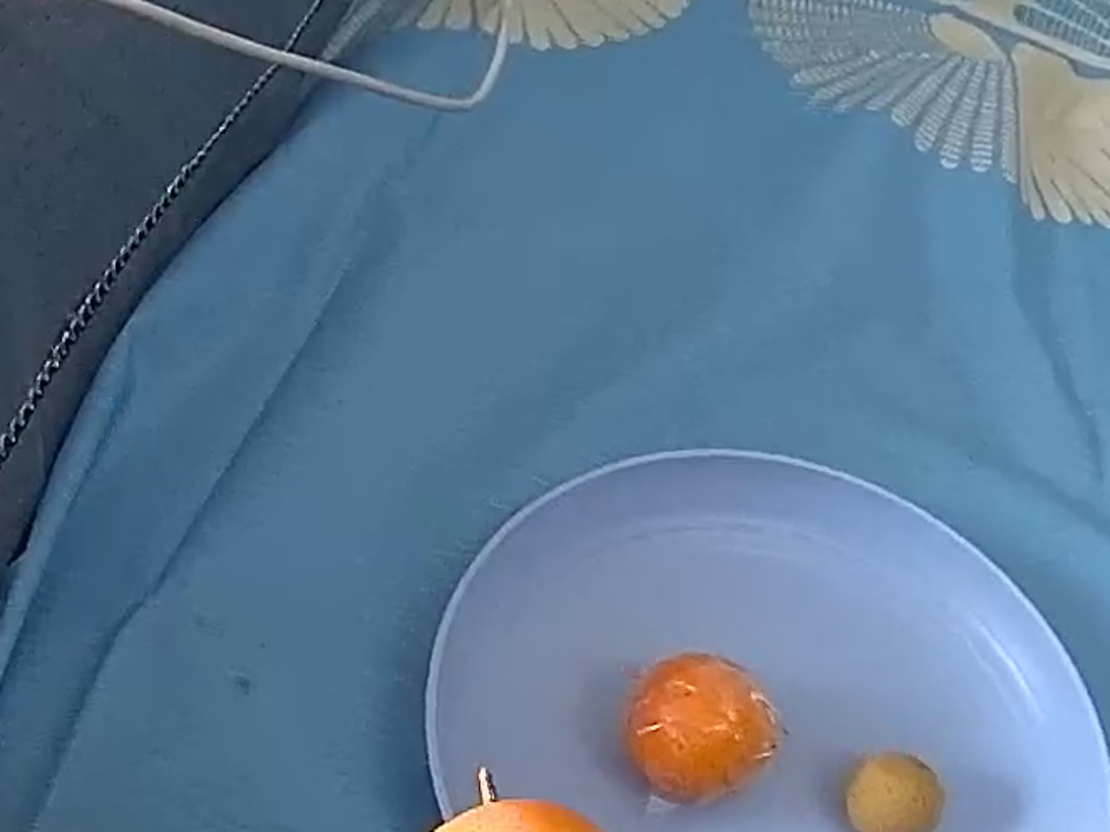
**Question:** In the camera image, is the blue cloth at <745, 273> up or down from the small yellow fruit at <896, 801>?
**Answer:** up

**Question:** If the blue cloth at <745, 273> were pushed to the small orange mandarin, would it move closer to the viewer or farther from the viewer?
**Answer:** closer

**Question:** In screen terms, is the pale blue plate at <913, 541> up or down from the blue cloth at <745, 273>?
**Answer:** down

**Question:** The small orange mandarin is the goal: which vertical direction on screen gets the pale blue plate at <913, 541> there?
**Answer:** down

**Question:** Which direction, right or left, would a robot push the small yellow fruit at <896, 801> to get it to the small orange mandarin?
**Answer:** left

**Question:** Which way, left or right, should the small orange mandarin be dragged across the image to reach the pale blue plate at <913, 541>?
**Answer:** right

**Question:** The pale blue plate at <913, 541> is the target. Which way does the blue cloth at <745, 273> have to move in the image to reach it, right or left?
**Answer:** right

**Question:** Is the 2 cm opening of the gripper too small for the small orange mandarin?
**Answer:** yep

